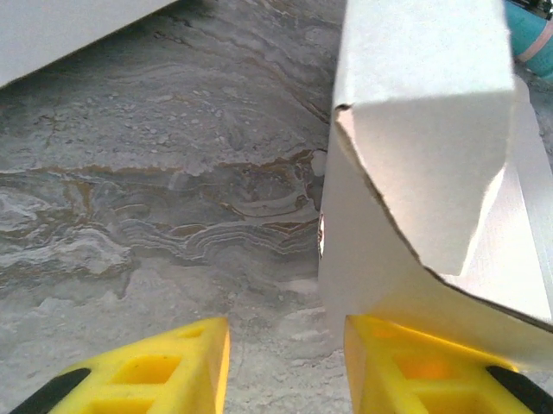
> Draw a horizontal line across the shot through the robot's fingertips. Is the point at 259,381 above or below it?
Below.
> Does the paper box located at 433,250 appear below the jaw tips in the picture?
No.
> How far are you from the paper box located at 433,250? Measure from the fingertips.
4.9 cm.
